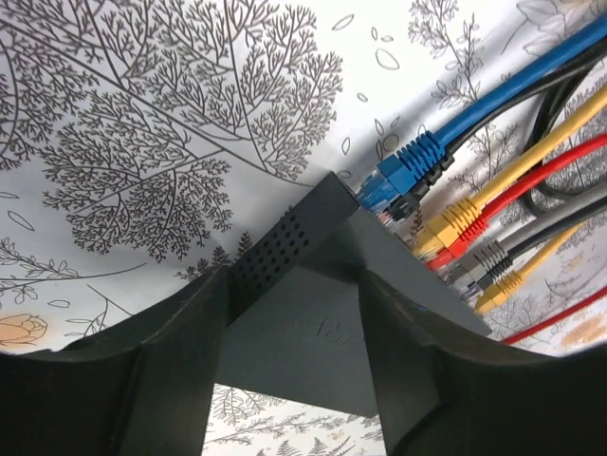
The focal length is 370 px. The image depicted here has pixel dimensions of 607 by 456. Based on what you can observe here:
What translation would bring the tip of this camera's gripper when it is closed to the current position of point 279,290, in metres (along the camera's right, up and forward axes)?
(-0.005, -0.004, -0.012)

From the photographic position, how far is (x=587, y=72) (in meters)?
0.149

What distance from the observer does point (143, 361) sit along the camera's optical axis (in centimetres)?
6.8

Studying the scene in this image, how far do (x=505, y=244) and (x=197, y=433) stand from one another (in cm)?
17.7

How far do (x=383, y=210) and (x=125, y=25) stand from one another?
4.08 inches

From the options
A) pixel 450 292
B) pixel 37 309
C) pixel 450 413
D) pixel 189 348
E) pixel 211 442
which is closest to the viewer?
pixel 450 413

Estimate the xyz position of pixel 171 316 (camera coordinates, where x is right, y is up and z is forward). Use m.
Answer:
(-0.031, -0.021, 0.093)

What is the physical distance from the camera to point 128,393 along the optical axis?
0.204 feet

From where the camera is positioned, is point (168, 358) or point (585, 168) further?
point (585, 168)

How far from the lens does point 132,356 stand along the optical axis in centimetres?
6.4

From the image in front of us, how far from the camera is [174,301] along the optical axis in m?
0.104

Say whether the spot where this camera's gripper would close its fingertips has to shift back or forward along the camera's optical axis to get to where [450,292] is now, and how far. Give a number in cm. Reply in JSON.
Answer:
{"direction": "forward", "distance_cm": 3.0}

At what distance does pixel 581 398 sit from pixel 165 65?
0.112m

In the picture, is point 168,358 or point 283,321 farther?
point 283,321

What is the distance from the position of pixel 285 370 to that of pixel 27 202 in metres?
0.123

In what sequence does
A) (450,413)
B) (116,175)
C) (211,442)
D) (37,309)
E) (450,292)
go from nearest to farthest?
(450,413) → (116,175) → (37,309) → (450,292) → (211,442)

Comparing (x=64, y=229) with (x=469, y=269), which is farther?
(x=469, y=269)

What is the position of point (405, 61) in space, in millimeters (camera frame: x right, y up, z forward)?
(37, 58, 125)

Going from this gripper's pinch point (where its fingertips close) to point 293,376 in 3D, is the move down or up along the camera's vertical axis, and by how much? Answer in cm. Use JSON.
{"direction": "down", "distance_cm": 5.2}

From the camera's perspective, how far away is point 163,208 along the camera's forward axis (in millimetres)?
130

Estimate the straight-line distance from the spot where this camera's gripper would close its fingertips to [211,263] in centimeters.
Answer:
3.3

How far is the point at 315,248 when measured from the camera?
13.0cm

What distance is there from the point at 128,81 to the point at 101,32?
0.013 metres

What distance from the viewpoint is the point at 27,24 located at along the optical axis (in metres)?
0.088

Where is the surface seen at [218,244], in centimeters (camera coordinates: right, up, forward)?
(-3.1, -0.5, 14.7)

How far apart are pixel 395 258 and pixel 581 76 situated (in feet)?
0.347

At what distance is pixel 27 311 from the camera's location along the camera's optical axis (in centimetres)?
13.7
